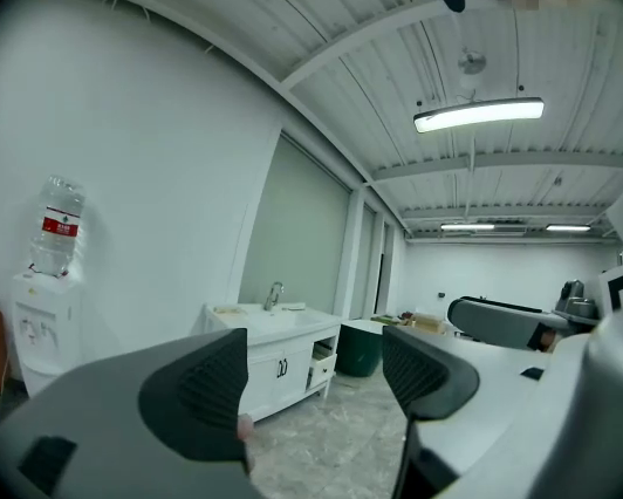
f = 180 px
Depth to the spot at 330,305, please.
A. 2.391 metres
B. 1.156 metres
A
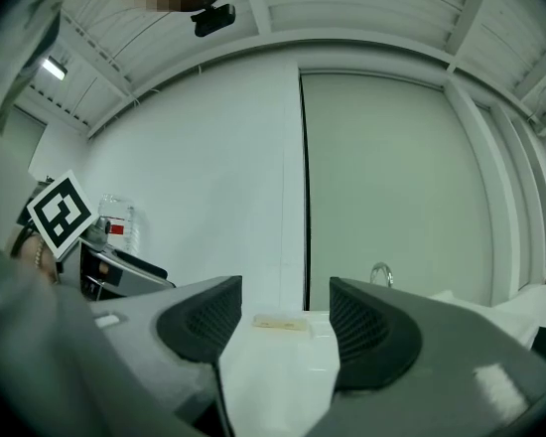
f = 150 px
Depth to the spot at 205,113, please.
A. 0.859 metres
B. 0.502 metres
A
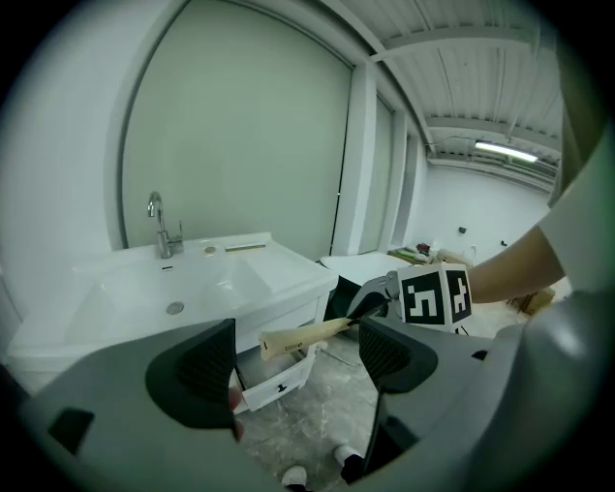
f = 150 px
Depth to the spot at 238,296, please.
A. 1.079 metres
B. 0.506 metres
B
